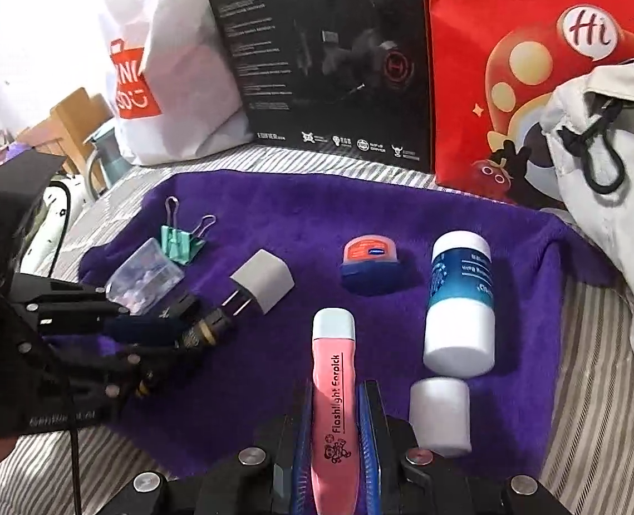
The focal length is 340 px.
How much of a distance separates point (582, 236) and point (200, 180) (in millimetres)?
310

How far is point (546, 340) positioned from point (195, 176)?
30.4 cm

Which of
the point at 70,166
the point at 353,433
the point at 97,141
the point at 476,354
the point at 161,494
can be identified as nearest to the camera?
the point at 161,494

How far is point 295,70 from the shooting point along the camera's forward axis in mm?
283

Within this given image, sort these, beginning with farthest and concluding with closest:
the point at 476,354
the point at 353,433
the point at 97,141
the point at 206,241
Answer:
the point at 97,141, the point at 206,241, the point at 476,354, the point at 353,433

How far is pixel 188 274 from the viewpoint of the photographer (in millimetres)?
259

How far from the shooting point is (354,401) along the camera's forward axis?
0.108m

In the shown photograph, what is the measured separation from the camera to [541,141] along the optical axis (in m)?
0.181

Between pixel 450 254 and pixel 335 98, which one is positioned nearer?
pixel 450 254

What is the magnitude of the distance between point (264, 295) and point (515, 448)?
16.1 centimetres

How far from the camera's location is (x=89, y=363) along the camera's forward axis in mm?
134

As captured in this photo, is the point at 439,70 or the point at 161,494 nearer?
the point at 161,494

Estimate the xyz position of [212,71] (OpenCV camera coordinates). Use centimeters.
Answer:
(-11.3, -20.3, 31.8)

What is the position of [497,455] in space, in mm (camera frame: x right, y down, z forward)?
(86, 92, 126)

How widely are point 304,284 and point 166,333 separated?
0.097m

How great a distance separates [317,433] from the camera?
10.2 centimetres

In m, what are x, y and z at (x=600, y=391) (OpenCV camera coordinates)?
(0.160, 0.070, 0.133)

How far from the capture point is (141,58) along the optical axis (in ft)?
0.901

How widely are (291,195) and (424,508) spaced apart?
9.15 inches

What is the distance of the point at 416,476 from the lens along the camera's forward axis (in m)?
0.066

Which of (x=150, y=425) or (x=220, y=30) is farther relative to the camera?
(x=220, y=30)

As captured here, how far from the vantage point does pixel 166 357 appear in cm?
17.9

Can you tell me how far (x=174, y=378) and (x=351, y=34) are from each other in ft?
0.921
